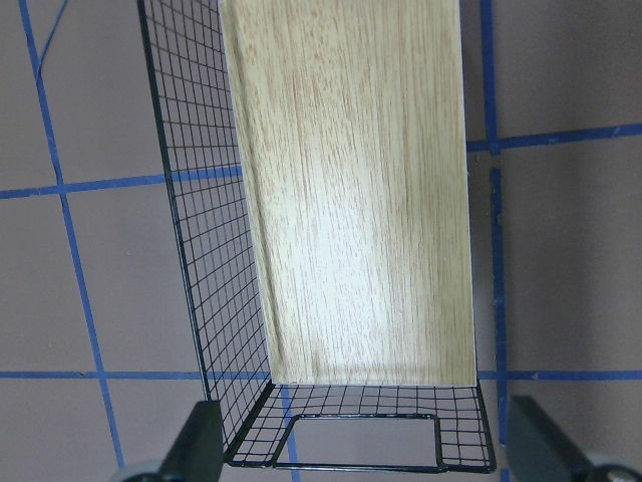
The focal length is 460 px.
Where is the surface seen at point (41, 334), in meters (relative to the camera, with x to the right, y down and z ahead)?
(-0.365, 0.122, 0.595)

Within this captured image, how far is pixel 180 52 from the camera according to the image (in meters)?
0.475

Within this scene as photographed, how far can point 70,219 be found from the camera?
1.797 feet

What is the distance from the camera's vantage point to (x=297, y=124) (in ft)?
1.069

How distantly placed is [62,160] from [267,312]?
1.101 feet

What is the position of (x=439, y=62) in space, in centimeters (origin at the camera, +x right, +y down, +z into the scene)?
(7.7, -12.0, 31.3)

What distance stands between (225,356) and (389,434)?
20.9 cm

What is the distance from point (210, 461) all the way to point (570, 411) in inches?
18.31

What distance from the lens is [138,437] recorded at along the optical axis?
0.600m

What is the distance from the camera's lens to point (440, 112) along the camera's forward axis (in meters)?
0.322

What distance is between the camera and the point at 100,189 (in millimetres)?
531

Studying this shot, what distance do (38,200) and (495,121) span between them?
0.517 meters

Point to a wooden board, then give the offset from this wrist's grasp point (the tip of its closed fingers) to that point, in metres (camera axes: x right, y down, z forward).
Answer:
(351, 201), offset (0.007, -0.087, 0.175)

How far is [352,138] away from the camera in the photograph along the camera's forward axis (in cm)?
32.4

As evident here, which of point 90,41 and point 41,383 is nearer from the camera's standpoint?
point 90,41

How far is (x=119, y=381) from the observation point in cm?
58.6

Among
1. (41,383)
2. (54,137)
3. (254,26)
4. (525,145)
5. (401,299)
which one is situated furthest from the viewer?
(41,383)

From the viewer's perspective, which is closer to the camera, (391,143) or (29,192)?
(391,143)
